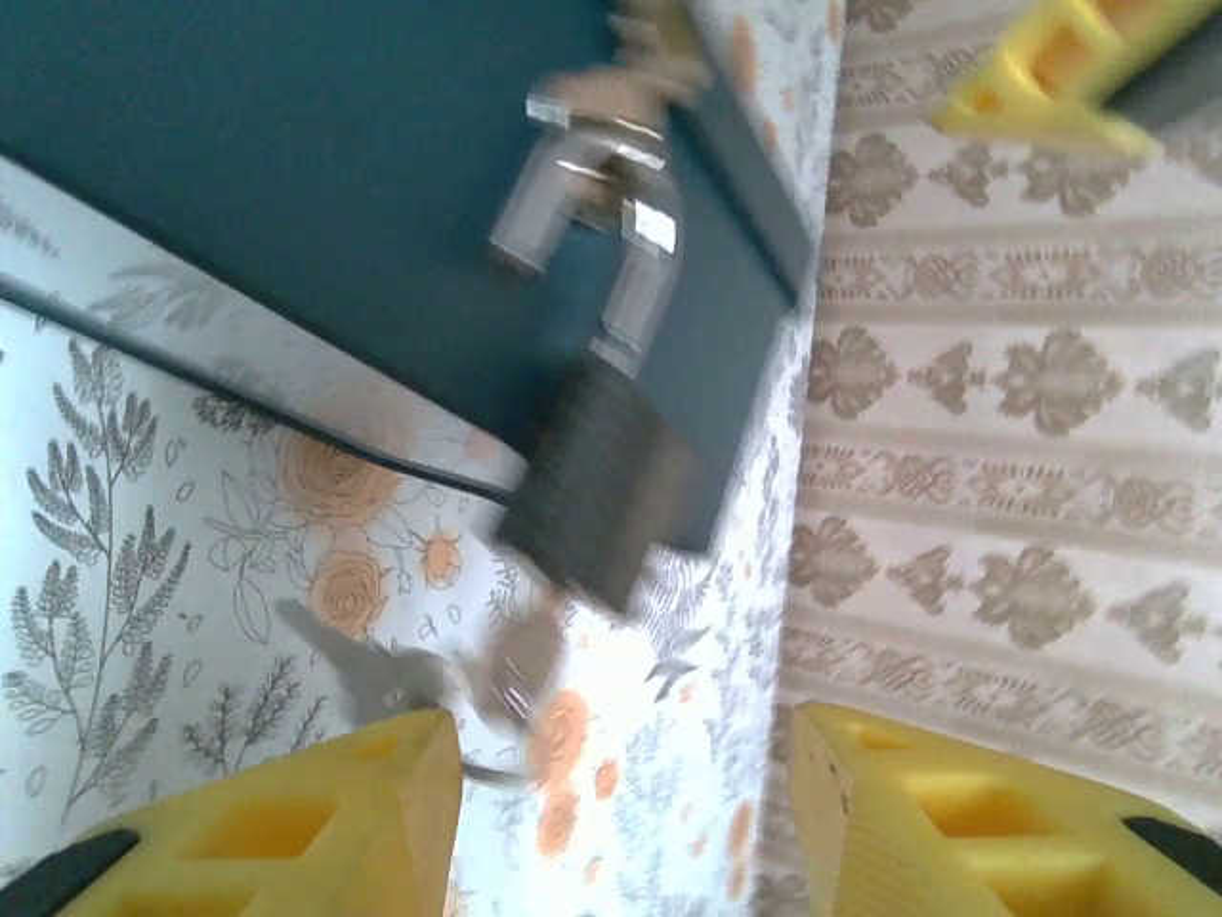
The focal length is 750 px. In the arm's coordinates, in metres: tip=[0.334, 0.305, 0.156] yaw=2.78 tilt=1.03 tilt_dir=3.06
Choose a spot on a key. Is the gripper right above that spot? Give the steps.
Key: at (518, 665)
Where the gripper would land: (82, 557)
Error right in the image: about 0.145 m
Error up in the image: about -0.089 m
Image right, in the arm's axes = (cos(yaw), sin(yaw)) = (cos(2.78), sin(2.78)) = (-0.935, 0.354)
Image up, in the arm's axes = (-sin(yaw), cos(yaw)) = (-0.354, -0.935)
Move = error right * image right + error up * image up = 0.145 * (-0.935, 0.354) + (-0.089) * (-0.354, -0.935) = (-0.104, 0.135) m
Goal = tip + move = (0.334, 0.305) + (-0.104, 0.135) = (0.230, 0.440) m
Distance to move = sqrt((-0.104)^2 + 0.135^2) = 0.170 m
Lined up (within 0.02 m)? 0.170 >= 0.02, so no
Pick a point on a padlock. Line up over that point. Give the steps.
Padlock: at (602, 480)
Where the gripper would land: (82, 557)
Error right in the image: about 0.011 m
Error up in the image: about 0.031 m
Image right, in the arm's axes = (cos(yaw), sin(yaw)) = (cos(2.78), sin(2.78)) = (-0.935, 0.354)
Image up, in the arm's axes = (-sin(yaw), cos(yaw)) = (-0.354, -0.935)
Move = error right * image right + error up * image up = 0.011 * (-0.935, 0.354) + 0.031 * (-0.354, -0.935) = (-0.021, -0.025) m
Goal = tip + move = (0.334, 0.305) + (-0.021, -0.025) = (0.313, 0.280) m
Distance to move = sqrt((-0.021)^2 + (-0.025)^2) = 0.033 m
Lined up before moving (within 0.02 m)? 0.033 >= 0.02, so no
